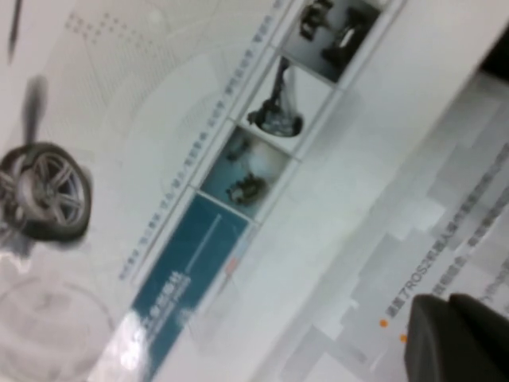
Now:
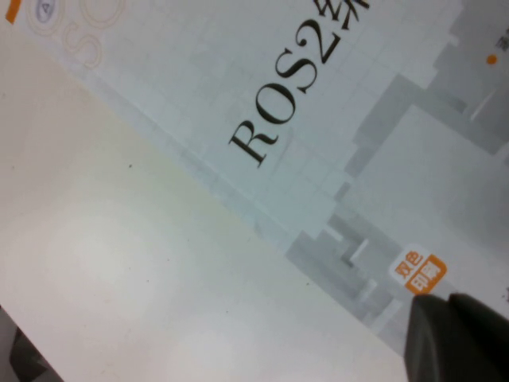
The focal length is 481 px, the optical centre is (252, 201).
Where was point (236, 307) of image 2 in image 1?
out of view
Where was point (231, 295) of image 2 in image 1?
out of view
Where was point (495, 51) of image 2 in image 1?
[385, 317]
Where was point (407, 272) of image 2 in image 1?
out of view
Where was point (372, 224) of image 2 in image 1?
out of view
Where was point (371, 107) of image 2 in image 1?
[293, 350]
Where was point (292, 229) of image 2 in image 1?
out of view
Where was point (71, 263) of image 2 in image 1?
out of view
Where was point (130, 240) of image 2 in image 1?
out of view
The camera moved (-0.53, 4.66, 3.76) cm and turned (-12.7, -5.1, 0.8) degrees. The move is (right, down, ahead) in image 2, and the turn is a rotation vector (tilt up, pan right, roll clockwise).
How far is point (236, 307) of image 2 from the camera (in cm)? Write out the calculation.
Same point in image 1: out of view, so can't triangulate
Depth ≈ 22.0 cm
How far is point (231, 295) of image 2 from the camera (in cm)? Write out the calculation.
Same point in image 1: out of view, so can't triangulate
Depth ≈ 22.1 cm
